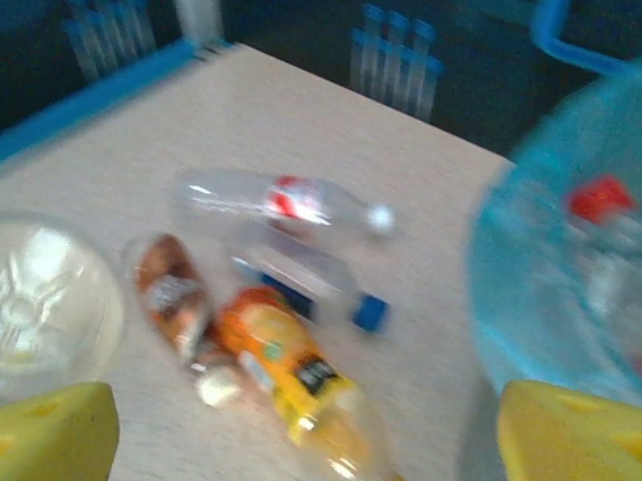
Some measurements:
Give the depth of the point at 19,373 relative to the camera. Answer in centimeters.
13.3 cm

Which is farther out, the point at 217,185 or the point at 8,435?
the point at 217,185

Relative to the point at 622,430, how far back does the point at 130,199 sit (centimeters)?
52.7 cm

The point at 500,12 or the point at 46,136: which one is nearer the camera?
the point at 500,12

